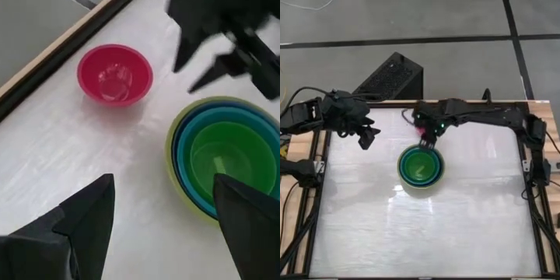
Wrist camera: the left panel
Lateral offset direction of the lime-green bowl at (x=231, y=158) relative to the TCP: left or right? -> Easy: right.
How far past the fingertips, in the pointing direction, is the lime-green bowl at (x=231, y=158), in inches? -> The lime-green bowl at (x=231, y=158) is 10.5 in ahead.
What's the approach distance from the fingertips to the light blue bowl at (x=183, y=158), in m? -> Estimated 0.211 m.
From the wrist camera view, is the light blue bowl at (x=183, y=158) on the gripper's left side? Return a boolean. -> False
